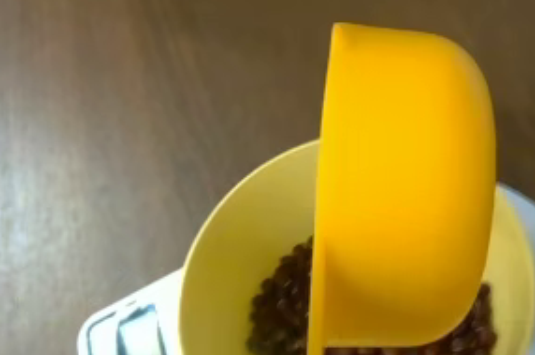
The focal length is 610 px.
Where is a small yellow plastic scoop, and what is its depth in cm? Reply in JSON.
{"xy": [404, 185], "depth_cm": 9.5}
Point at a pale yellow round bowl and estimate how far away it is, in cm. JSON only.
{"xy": [262, 219], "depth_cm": 24.1}
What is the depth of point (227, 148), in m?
0.354
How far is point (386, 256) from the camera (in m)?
0.095
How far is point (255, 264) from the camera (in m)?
0.244
